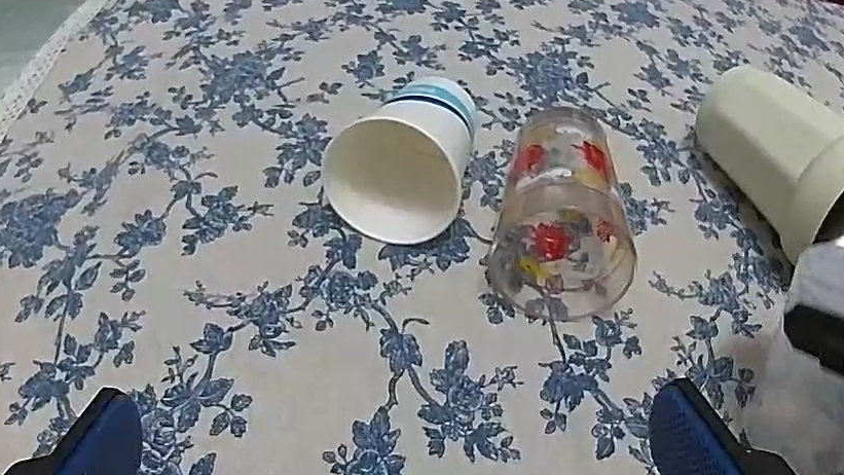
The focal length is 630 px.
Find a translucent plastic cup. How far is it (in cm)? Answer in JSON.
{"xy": [561, 252], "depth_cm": 31.6}
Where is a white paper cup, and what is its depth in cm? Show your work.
Location: (396, 165)
Edges: (333, 140), (463, 172)
Apparent size = √((463 - 333)² + (172 - 140)²) = 134 px
True size ≈ 6.5 cm
Distance from the camera = focal length · true size / apparent size = 630 · 6.5 / 134 = 30.6 cm
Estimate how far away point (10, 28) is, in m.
0.546
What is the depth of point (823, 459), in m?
0.226
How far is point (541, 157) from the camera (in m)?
0.295
